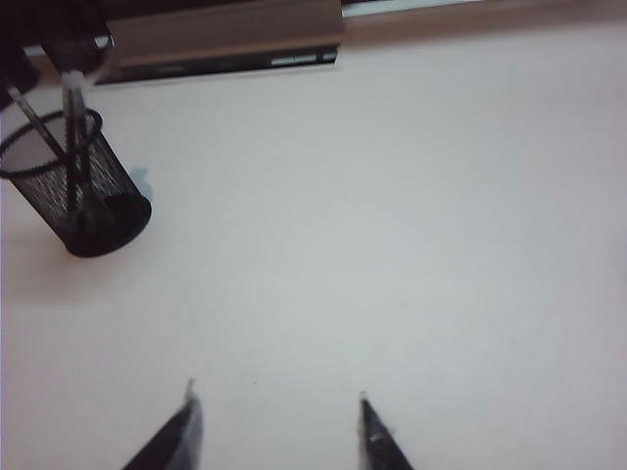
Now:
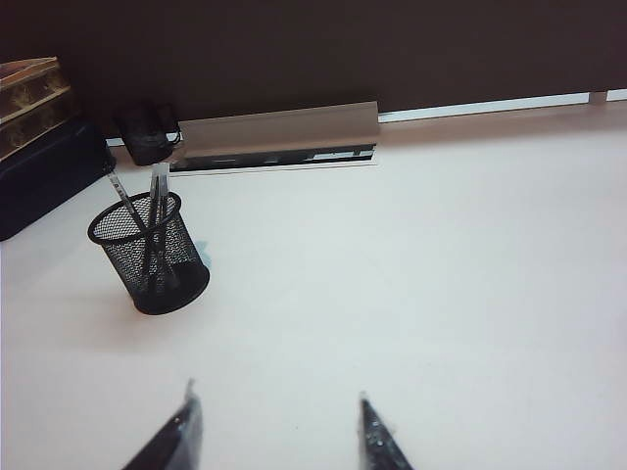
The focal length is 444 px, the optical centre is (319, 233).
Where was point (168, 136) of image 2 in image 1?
[98, 41]
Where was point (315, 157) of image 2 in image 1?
[273, 62]
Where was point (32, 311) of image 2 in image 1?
out of view
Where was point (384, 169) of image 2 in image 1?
[348, 74]
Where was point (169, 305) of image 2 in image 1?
[105, 245]
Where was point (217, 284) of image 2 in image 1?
[160, 218]
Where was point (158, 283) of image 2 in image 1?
[88, 220]
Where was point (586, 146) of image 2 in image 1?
[577, 41]
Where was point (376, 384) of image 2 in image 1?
[344, 328]
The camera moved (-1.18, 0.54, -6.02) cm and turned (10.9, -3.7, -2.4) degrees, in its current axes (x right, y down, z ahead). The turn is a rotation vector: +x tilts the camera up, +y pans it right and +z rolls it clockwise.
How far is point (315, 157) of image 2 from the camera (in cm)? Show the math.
Same point in image 1: (273, 62)
Lens distortion: small
Corrected for the turn = (273, 62) rotated by (-10.9, 3.7, 2.4) degrees = (309, 153)
Parallax in x = 309 - 315 = -6 px, too small to triangulate
Depth ≈ 70.7 cm
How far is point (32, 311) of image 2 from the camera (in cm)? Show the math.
Same point in image 1: out of view, so can't triangulate
Depth ≈ 51.0 cm
